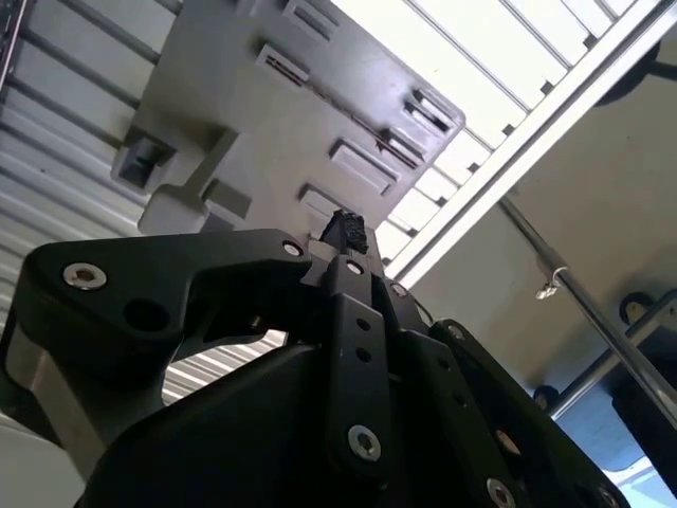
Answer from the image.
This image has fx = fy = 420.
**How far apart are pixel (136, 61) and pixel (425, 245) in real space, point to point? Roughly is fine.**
29 cm

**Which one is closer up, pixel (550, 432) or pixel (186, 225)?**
pixel (550, 432)

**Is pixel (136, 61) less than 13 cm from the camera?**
no

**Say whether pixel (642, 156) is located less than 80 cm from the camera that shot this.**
no

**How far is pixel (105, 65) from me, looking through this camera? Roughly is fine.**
31 cm

